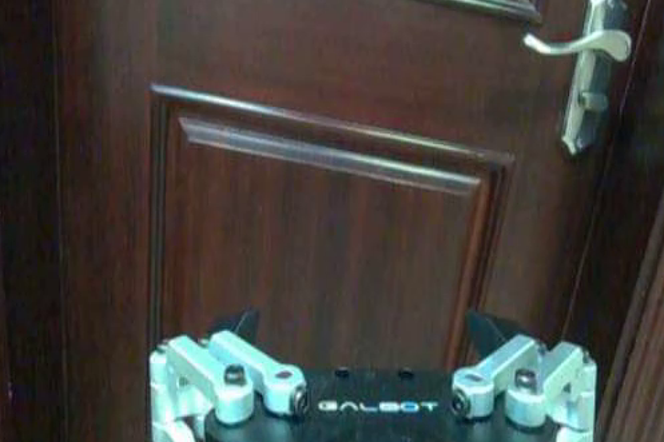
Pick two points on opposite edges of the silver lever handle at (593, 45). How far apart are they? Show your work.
Real span ≈ 11.4 cm
Edge pixels: (527, 45), (631, 45)
Span in pixels = 631 − 527 = 104 px
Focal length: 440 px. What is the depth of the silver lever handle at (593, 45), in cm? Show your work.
Distance = focal length × real span ÷ span in pixels = 440 × 11.4 ÷ 104 = 48.2 cm
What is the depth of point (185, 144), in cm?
54.4
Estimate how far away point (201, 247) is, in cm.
57.7
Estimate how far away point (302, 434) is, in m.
0.137
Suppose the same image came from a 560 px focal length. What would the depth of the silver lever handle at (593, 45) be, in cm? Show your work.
Distance = focal length × real span ÷ span in pixels = 560 × 11.4 ÷ 104 = 61.4 cm
